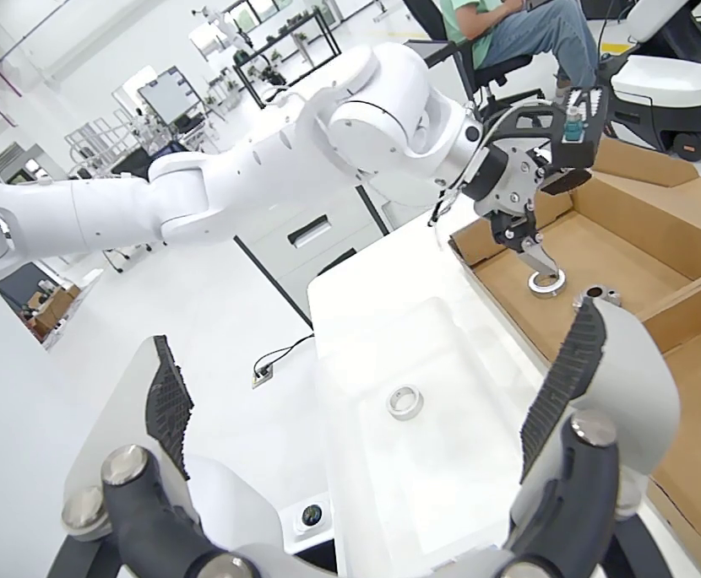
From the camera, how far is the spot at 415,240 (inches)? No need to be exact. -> 33 inches
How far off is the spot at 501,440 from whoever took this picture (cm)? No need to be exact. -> 44 centimeters
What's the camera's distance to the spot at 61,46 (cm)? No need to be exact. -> 521 centimeters
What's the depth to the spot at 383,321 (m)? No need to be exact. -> 0.71 meters
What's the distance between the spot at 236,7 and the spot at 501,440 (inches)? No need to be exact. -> 242 inches
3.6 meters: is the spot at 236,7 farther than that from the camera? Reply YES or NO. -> YES
